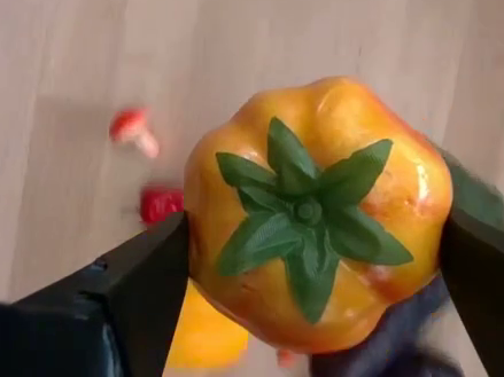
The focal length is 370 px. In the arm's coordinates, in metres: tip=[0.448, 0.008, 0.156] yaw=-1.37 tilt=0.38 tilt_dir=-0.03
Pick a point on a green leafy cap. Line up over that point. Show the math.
Green leafy cap: at (316, 211)
Spot straight below the gripper: (313, 234)
Gap right in the picture ≈ -0.002 m
Gap up in the picture ≈ 0.009 m
Picture right, in the arm's axes = (cos(yaw), sin(yaw)) = (cos(-1.37), sin(-1.37)) = (0.199, -0.980)
Picture up, in the arm's axes = (-sin(yaw), cos(yaw)) = (0.980, 0.199)
Move = gap right × picture right + gap up × picture up = -0.002 × (0.199, -0.980) + 0.009 × (0.980, 0.199) = (0.008, 0.004) m
New position = tip + move = (0.448, 0.008) + (0.008, 0.004) = (0.456, 0.012) m
Distance to move = √(0.008² + 0.004²) = 0.009 m
Lined up before moving (within 0.02 m)? 0.009 < 0.02, so yes
